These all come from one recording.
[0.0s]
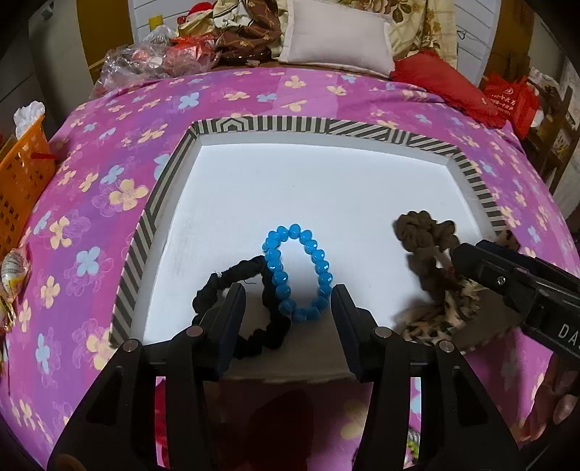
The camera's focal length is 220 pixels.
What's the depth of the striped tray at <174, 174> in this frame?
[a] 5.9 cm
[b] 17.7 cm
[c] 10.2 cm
b
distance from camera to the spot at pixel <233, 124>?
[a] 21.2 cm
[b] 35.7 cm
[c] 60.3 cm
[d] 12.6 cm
a
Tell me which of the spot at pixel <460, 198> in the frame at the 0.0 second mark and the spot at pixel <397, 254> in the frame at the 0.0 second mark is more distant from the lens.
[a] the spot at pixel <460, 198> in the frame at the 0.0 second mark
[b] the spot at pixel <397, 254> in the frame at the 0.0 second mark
a
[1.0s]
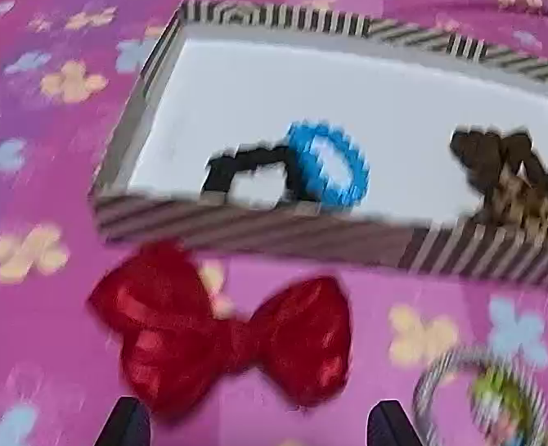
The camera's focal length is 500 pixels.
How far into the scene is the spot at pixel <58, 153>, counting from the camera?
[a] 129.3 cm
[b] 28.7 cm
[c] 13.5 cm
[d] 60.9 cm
b
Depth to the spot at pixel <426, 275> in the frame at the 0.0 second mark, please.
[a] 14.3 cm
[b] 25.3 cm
a
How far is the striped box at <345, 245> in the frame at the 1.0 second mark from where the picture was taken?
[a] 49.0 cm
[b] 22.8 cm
b
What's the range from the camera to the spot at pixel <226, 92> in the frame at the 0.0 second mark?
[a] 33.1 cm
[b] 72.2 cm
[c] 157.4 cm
a
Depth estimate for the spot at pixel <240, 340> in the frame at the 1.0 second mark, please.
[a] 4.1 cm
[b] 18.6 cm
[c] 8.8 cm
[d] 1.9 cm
b
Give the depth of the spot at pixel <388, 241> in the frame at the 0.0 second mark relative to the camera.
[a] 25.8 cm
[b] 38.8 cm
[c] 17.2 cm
c
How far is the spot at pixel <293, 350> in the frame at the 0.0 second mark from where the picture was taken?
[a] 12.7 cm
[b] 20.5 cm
a
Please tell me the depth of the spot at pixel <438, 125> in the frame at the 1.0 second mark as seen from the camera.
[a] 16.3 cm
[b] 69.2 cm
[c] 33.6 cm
c
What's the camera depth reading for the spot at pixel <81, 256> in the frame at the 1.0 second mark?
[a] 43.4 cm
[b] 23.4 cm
b
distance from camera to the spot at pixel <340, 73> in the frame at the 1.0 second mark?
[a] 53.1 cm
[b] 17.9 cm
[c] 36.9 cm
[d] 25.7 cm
c
